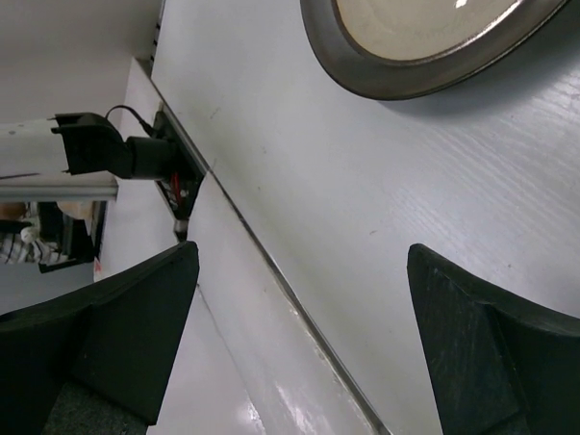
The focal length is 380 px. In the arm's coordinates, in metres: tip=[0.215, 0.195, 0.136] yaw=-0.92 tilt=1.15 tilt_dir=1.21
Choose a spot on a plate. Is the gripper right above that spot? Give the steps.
Plate: pixel (394, 36)
Where the gripper would land: (463, 234)
Error right in the picture: about -0.040 m
Error up in the picture: about 0.130 m
Picture right, in the arm's axes = (cos(yaw), sin(yaw)) = (cos(-0.92), sin(-0.92)) = (0.606, -0.796)
Picture up, in the arm's axes = (-sin(yaw), cos(yaw)) = (0.796, 0.606)
Move = error right * picture right + error up * picture up = -0.040 * (0.606, -0.796) + 0.130 * (0.796, 0.606) = (0.079, 0.111) m
New position = tip + move = (0.215, 0.195) + (0.079, 0.111) = (0.294, 0.306) m
Length of the move = sqrt(0.079^2 + 0.111^2) = 0.136 m
Lined up (within 0.02 m)? 0.136 >= 0.02, so no
